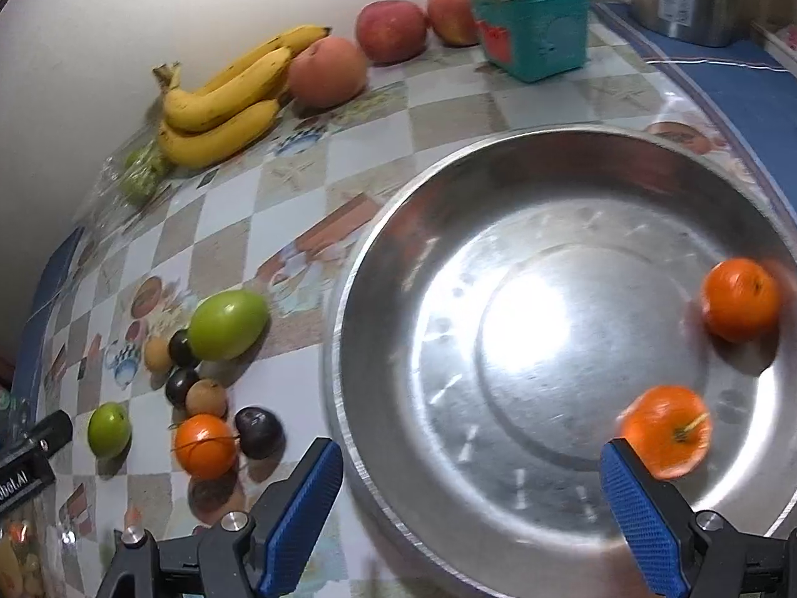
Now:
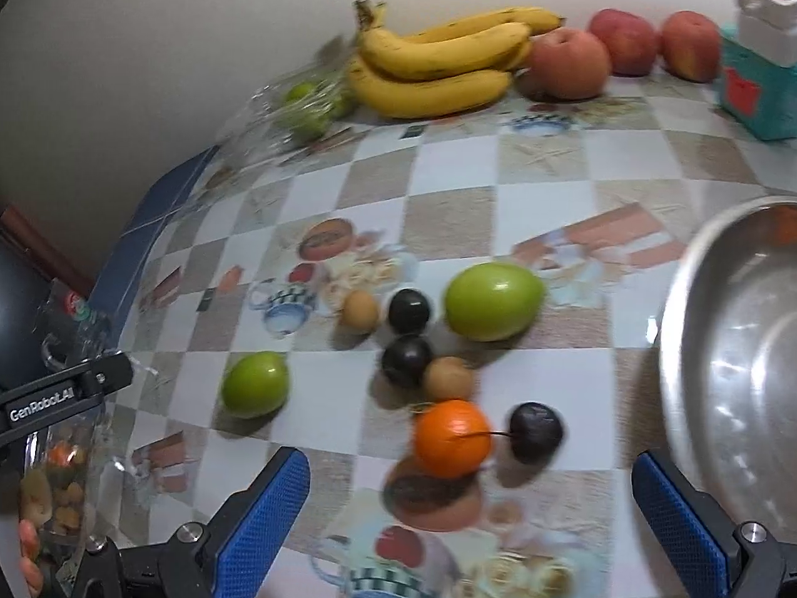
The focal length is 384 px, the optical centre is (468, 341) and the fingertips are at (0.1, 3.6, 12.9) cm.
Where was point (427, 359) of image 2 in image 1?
[190, 384]
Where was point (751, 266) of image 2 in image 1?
[469, 220]
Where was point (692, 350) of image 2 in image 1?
[370, 330]
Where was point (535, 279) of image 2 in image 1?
[263, 295]
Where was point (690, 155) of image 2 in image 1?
[430, 125]
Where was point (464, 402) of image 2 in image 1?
[207, 415]
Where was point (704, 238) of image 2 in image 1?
[389, 210]
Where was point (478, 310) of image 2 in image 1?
[207, 335]
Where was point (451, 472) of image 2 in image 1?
[204, 474]
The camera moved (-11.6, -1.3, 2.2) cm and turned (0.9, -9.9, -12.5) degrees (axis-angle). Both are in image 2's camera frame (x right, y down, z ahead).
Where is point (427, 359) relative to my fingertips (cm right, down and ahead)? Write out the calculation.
Match in image 1: (190, 384)
Lens distortion: too large to triangulate
Depth ≈ 19.1 cm
Right of the camera = (x − centre x) × depth ÷ focal length = (427 − 468) × 19.1 ÷ 384 = -2.0 cm
Down from the camera = (y − centre y) × depth ÷ focal length = (359 − 341) × 19.1 ÷ 384 = 0.9 cm
Offset = (right, down, depth) − fingertips = (-2.0, 0.9, 19.1) − (0.1, 3.6, 12.9) = (-2.1, -2.7, 6.2) cm
Would the fingertips close on that exact spot? no
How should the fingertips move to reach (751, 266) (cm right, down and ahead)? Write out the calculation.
Match in image 1: (469, 220)
Lens distortion: too large to triangulate
Depth ≈ 17.5 cm
Right of the camera ≈ 16.4 cm
Down from the camera ≈ -4.3 cm
Offset = (right, down, depth) − fingertips = (16.4, -4.3, 17.5) − (0.1, 3.6, 12.9) = (16.3, -7.9, 4.6) cm
Would the fingertips close on that exact spot? no
